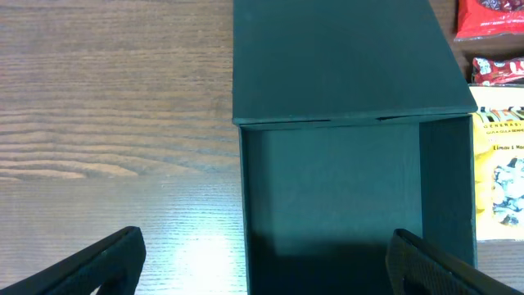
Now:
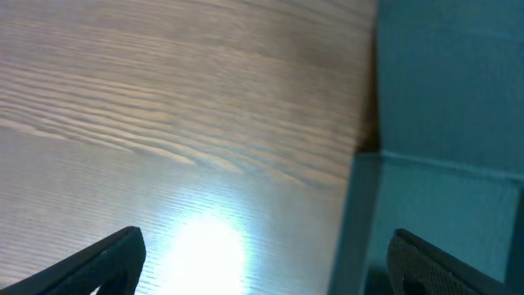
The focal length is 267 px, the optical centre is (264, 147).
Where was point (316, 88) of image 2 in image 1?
[189, 70]
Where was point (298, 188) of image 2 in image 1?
[195, 177]
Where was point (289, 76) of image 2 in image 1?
[158, 64]
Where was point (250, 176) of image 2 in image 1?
[144, 176]
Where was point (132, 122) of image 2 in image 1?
[9, 149]
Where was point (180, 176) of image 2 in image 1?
[73, 193]
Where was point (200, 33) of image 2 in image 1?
[56, 40]
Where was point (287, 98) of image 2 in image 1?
[162, 88]
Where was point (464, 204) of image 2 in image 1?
[367, 153]
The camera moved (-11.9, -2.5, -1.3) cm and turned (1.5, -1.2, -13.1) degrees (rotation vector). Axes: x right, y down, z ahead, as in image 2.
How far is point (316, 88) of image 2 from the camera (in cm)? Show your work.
Match in image 1: (189, 70)
Lens distortion: small
Corrected for the turn = (189, 70) rotated by (-1.5, 1.2, 13.1) degrees = (214, 64)
Parallax in x = 214 - 316 = -102 px
Pixels from centre = 214 - 264 = -50 px
Depth = (focal length * move right - pixels from centre * move ahead) / parallax = (267 * (-11.9) - (-50) * (-1.3)) / (-102) = (-3177.3 - 65) / (-102) = -3242.3 / (-102) = 31.8 cm
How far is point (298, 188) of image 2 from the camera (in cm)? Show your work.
Match in image 1: (195, 177)
Lens distortion: small
Corrected for the turn = (195, 177) rotated by (-1.5, 1.2, 13.1) degrees = (195, 168)
Parallax in x = 195 - 298 = -103 px
Pixels from centre = 195 - 264 = -69 px
Depth = (focal length * move right - pixels from centre * move ahead) / parallax = (267 * (-11.9) - (-69) * (-1.3)) / (-103) = (-3177.3 - 89.7) / (-103) = -3267 / (-103) = 31.7 cm
